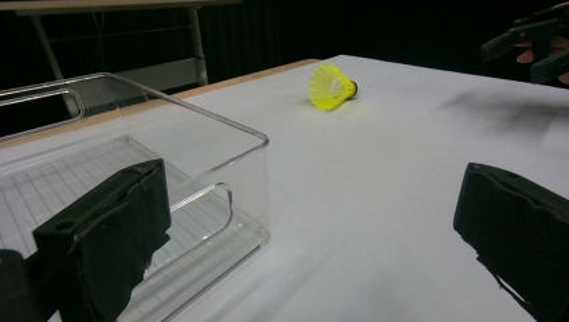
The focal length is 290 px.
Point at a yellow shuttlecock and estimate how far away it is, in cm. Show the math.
Position in the image: (332, 86)
Edges: (312, 104), (343, 73)
Apparent size = sqrt((343 - 312)^2 + (104 - 73)^2) = 44 px
Actual size: about 6.3 cm
Distance = focal length * actual size / apparent size = 290 * 6.3 / 44 = 41.5 cm
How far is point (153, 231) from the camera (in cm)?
7.8
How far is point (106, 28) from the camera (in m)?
1.306
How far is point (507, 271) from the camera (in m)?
0.070
